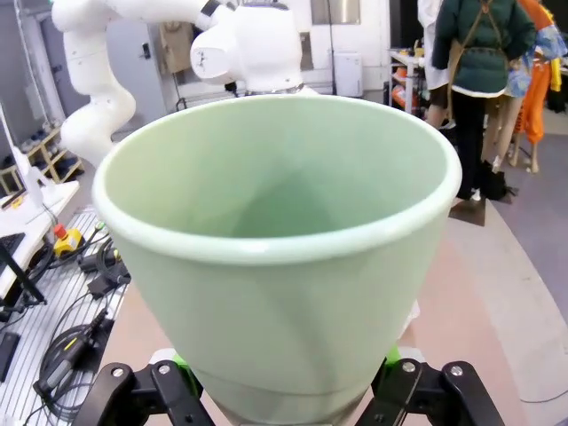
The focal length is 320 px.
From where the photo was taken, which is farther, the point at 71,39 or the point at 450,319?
the point at 71,39

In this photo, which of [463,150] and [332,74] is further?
[332,74]

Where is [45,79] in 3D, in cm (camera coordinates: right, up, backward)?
(-329.9, 199.2, -323.5)

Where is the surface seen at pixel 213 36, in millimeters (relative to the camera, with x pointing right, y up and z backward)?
(-102, 266, -398)

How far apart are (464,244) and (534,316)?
598mm

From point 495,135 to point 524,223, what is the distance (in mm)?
619

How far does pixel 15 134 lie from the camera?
2170 millimetres

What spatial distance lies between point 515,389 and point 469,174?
180.0cm

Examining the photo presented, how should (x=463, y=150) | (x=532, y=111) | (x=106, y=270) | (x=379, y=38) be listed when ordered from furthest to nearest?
1. (x=379, y=38)
2. (x=532, y=111)
3. (x=463, y=150)
4. (x=106, y=270)

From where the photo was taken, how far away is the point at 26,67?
220.1 cm

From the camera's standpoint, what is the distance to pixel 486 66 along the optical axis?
1.301 metres

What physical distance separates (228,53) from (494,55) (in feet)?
5.295

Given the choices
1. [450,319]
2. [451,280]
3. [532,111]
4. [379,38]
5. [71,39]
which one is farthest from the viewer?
[379,38]

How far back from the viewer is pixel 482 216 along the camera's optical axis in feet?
5.855

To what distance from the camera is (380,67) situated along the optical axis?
11.714 ft

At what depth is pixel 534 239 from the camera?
159.3 cm

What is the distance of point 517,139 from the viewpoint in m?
2.198

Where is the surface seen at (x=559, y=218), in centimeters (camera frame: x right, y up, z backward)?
(195.7, 3.6, -169.6)

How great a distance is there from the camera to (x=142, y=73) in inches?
127.79

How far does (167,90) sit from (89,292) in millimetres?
3490

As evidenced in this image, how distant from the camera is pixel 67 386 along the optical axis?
50.6cm

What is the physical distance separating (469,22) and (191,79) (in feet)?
10.913
